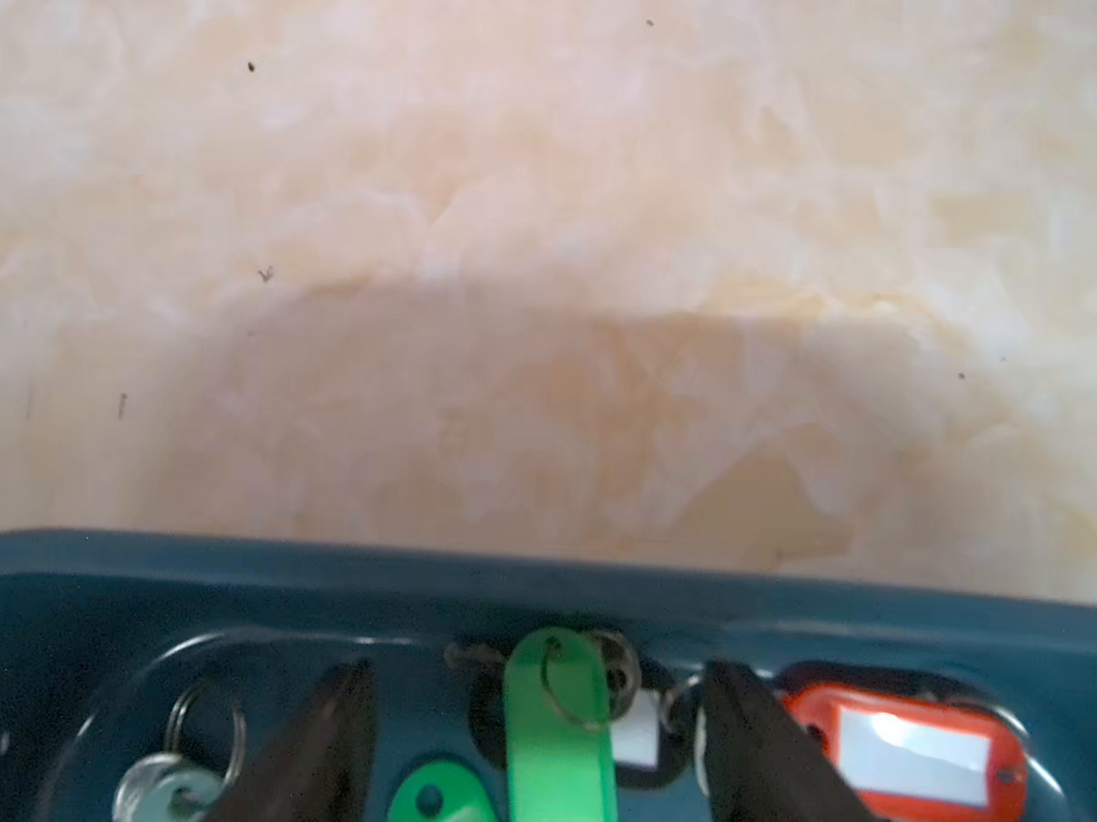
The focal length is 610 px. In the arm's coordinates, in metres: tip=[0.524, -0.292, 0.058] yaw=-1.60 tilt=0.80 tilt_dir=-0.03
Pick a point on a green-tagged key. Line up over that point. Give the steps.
Green-tagged key: at (557, 687)
Spot straight below the gripper: (533, 662)
Error right in the picture: about 0.005 m
Error up in the picture: about -0.004 m
Picture right, in the arm's axes = (cos(yaw), sin(yaw)) = (cos(-1.60), sin(-1.60)) = (-0.029, -1.000)
Picture up, in the arm's axes = (-sin(yaw), cos(yaw)) = (1.000, -0.029)
Move = error right * picture right + error up * picture up = 0.005 * (-0.029, -1.000) + (-0.004) * (1.000, -0.029) = (-0.004, -0.005) m
Target = tip + move = (0.524, -0.292) + (-0.004, -0.005) = (0.520, -0.297) m
Distance to move = sqrt((-0.004)^2 + (-0.005)^2) = 0.006 m
Lined up to begin with (within 0.02 m)? 0.006 < 0.02, so yes
